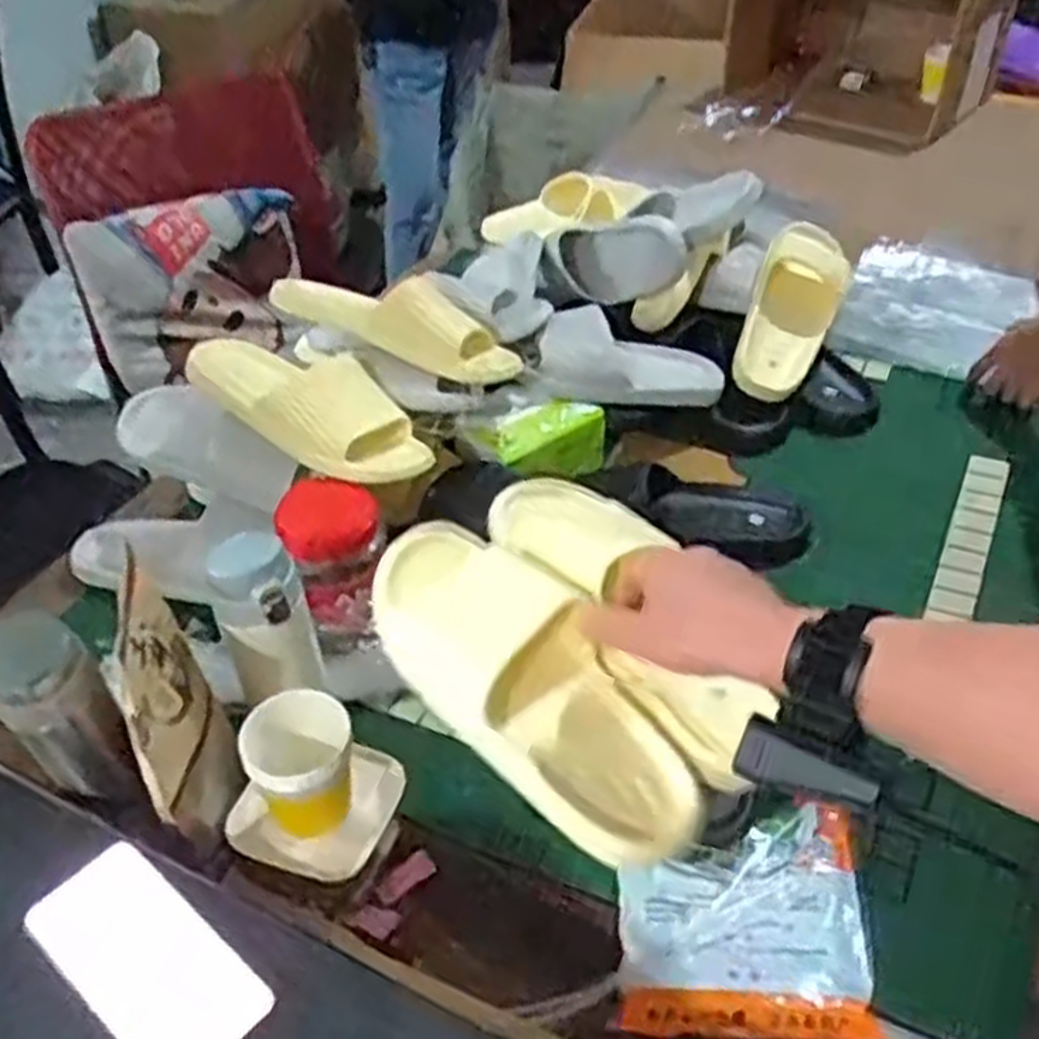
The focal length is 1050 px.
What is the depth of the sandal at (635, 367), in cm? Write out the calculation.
Edges: (538, 346), (725, 379)
Physical size ≈ 20.3 cm
Apparent size = sqrt((725 - 538)^2 + (379 - 346)^2) = 190 px
Distance = focal length * physical size / apparent size = 1050 * 20.3 / 190 = 112.2 cm
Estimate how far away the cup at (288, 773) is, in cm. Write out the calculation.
Edges: (296, 689), (296, 838)
Physical size ≈ 10.4 cm
Apparent size = 838 - 689 = 149 px
Distance = focal length * physical size / apparent size = 1050 * 10.4 / 149 = 73.3 cm
